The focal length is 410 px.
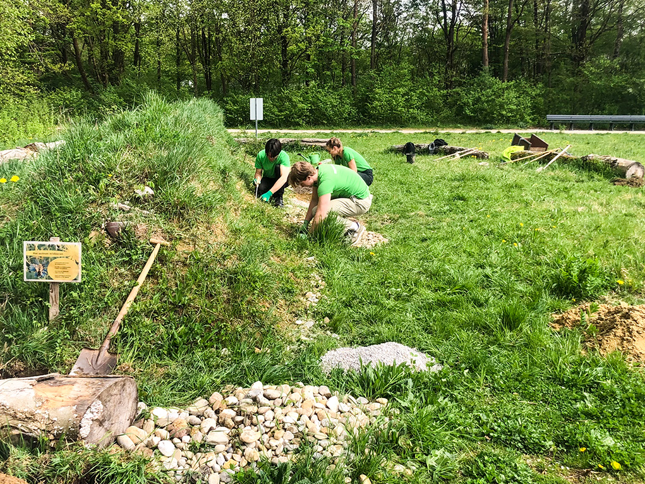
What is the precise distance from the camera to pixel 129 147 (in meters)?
4.77

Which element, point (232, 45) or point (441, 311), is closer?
point (441, 311)

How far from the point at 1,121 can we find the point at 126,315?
1415cm

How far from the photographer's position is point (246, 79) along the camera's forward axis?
26065 mm

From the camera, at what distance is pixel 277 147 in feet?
23.3

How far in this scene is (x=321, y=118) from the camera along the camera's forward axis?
24109 millimetres

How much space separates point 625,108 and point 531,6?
10.4 m

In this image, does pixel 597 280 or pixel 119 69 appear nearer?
pixel 597 280

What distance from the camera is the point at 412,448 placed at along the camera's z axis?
2553mm

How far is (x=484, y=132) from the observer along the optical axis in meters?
18.9

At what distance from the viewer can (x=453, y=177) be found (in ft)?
30.0

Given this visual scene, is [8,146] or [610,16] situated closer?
[8,146]

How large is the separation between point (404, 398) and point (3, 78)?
1854cm

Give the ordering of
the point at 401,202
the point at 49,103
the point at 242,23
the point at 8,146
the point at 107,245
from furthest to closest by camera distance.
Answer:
the point at 242,23
the point at 49,103
the point at 8,146
the point at 401,202
the point at 107,245

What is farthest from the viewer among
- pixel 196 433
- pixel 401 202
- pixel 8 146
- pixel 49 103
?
pixel 49 103

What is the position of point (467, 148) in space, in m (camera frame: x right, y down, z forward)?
(4.40, -2.84, 12.65)

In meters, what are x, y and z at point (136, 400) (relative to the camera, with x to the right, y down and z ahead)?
(-1.24, 1.06, 2.75)

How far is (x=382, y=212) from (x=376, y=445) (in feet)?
16.5

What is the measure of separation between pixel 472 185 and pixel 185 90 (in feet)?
82.1

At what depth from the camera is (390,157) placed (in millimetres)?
12636

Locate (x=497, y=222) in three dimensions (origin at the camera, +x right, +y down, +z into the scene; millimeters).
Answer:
(2562, -293, 6108)

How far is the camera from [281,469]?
231cm

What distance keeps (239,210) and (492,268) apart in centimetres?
337
